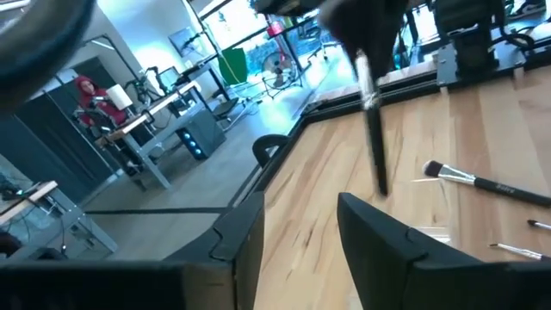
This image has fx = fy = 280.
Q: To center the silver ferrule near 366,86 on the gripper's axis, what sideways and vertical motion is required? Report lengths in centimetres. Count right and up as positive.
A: 5.7, 3.4
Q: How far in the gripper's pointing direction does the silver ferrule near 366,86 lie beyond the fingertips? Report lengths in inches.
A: 4.7
